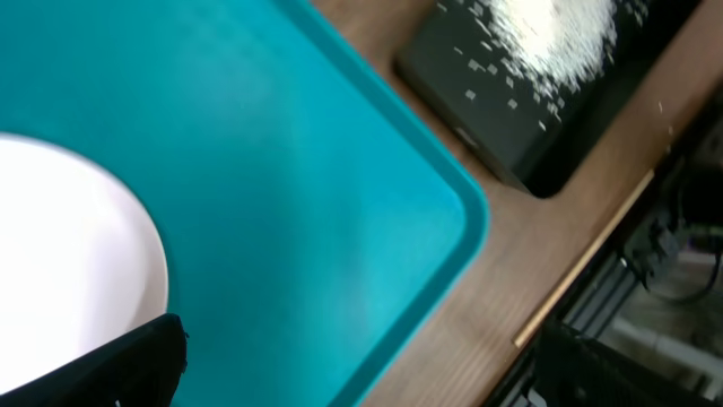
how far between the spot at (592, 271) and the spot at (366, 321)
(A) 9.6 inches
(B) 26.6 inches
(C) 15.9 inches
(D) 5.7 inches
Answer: (A) 9.6 inches
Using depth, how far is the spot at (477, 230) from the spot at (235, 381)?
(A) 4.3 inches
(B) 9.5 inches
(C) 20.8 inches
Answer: (B) 9.5 inches
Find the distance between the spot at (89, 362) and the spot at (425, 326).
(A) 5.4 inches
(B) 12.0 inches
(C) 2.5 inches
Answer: (B) 12.0 inches
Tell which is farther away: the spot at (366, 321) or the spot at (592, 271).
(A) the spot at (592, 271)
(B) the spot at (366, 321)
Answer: (A) the spot at (592, 271)
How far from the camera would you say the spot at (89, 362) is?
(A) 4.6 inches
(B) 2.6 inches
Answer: (B) 2.6 inches
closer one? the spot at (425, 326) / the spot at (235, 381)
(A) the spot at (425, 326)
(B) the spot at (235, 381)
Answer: (B) the spot at (235, 381)
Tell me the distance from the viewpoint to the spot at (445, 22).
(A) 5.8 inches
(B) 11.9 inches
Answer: (B) 11.9 inches
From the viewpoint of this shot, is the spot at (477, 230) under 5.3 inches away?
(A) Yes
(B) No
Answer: (B) No
